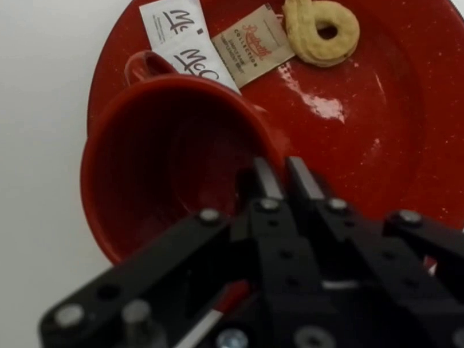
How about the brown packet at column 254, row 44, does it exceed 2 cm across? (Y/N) Y
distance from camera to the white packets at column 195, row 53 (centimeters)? Somewhere near 29.3 cm.
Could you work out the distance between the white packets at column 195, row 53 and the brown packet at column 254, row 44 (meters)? About 0.041 m, straight-line.
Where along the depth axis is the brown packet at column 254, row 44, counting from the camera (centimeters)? 29.4 cm or so.
